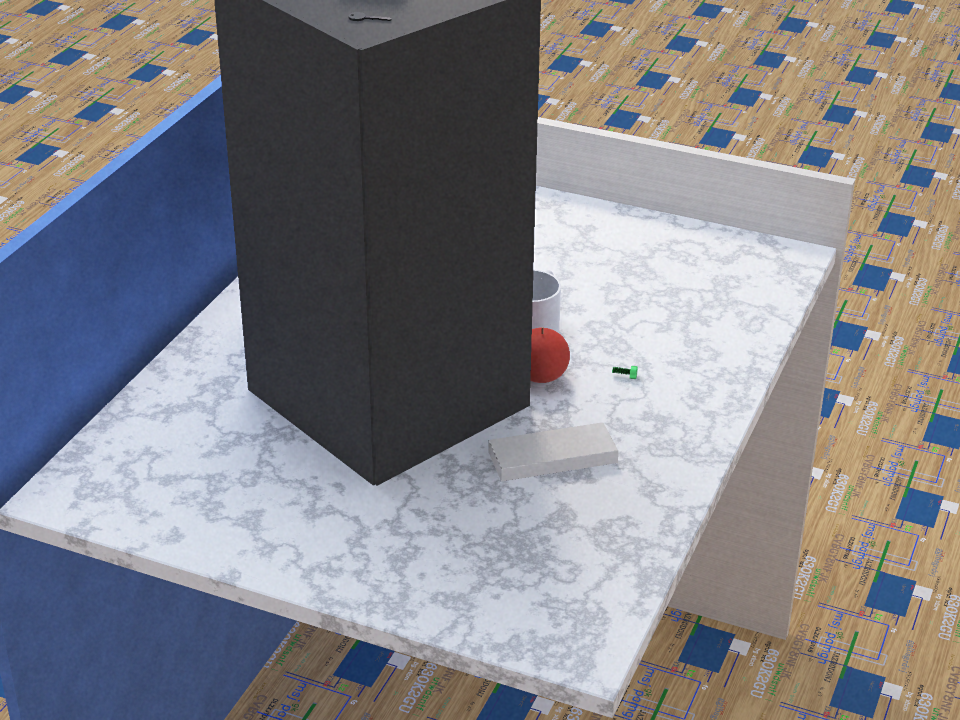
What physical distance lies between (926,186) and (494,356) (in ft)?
8.815

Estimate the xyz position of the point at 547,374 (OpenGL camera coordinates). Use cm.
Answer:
(9.4, -2.0, -240.1)

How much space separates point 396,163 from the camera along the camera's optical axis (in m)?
2.011

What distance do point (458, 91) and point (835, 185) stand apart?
87.8 cm

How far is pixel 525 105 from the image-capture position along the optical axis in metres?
2.117

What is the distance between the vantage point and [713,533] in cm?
315.7

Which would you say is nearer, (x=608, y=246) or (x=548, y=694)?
(x=548, y=694)

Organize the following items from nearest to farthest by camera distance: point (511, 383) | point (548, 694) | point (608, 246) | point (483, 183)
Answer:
point (548, 694), point (483, 183), point (511, 383), point (608, 246)

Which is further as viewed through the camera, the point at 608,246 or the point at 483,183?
the point at 608,246

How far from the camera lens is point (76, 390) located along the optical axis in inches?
92.44

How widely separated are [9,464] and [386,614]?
55.8cm

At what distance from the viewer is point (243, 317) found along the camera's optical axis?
234.7 centimetres

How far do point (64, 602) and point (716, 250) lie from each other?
113.0 centimetres

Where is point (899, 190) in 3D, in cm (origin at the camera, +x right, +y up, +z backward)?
(112.5, 45.5, -464.1)

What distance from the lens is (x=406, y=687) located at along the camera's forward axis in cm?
311.8

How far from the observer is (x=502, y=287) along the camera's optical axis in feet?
7.350

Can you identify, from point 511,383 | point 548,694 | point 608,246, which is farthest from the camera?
point 608,246

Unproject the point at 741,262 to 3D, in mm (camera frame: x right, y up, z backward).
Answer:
(409, 153, -2709)

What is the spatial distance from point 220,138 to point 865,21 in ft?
11.449

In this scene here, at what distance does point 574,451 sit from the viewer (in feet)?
7.460

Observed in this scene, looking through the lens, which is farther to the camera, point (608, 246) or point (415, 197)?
point (608, 246)

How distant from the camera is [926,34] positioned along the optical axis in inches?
215.54

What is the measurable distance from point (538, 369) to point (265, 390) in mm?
377
